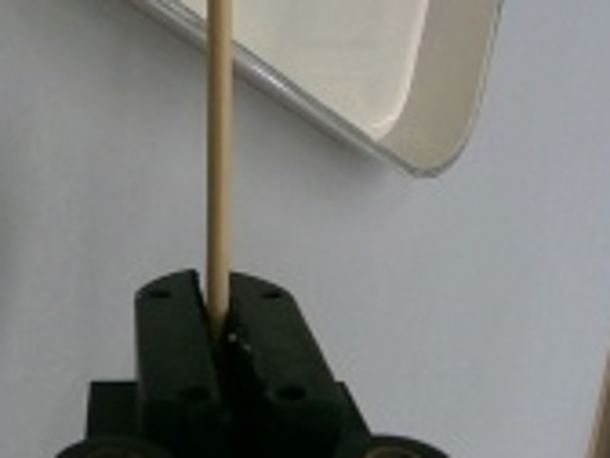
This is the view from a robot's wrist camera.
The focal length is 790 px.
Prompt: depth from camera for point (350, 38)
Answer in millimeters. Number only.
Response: 199

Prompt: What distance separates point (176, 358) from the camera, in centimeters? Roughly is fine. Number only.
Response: 8

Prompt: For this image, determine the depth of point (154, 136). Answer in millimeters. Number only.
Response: 150

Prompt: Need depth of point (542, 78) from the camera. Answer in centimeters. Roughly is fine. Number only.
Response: 31

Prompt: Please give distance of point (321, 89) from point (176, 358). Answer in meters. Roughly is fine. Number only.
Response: 0.12

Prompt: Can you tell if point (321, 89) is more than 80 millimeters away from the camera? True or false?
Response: True

